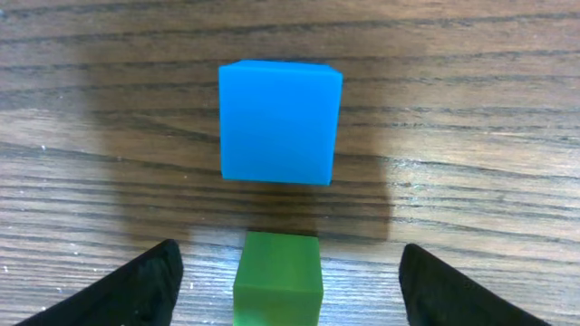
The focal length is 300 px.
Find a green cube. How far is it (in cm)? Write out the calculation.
Position in the image: (278, 265)
Endpoints: (235, 278), (322, 278)
Size in the image = 322 - 235 = 87 px
True size ~ 2.5 cm
Distance from the camera = focal length * true size / size in the image = 300 * 2.5 / 87 = 8.6 cm
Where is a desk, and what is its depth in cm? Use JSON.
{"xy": [490, 136], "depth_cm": 9.3}
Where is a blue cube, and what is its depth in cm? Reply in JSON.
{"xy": [278, 121], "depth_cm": 6.4}
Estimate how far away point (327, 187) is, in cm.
10.0
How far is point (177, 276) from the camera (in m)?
0.087
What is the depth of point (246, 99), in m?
0.063
